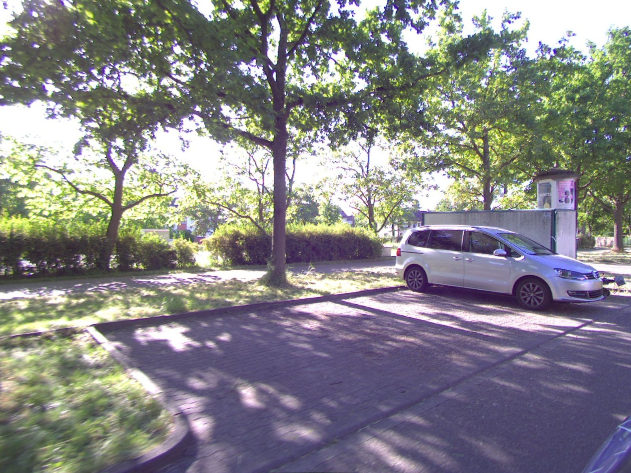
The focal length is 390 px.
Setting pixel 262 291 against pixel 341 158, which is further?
pixel 341 158

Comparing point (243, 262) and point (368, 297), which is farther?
point (243, 262)

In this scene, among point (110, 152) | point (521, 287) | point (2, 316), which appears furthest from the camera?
point (110, 152)

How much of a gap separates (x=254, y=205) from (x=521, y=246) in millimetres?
14628

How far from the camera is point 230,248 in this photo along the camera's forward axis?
18.3 metres

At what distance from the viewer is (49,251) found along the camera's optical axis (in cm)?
1371

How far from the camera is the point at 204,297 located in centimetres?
864

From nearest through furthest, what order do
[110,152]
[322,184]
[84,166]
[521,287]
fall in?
[521,287] → [110,152] → [84,166] → [322,184]

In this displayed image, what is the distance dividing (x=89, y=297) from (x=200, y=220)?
1888 inches

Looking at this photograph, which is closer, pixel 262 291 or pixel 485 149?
pixel 262 291

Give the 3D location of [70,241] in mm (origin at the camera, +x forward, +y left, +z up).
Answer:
(14206, 8893, -158)

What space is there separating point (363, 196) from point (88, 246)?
16.9 metres

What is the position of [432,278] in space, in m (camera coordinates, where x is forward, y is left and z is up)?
(9.95, -2.98, -1.01)

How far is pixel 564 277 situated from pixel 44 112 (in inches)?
370

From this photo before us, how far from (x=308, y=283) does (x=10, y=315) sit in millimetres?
6417

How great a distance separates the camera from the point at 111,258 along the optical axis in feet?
53.8

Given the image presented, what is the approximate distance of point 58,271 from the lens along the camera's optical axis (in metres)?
14.2

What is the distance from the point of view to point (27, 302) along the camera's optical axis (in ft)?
27.7

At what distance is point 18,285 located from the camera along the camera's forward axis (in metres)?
11.5

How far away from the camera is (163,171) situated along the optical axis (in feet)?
53.6

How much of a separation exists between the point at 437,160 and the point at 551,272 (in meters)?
12.8

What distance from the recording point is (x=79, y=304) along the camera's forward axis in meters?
8.01

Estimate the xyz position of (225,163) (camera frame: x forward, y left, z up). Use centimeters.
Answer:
(2115, 485, 380)
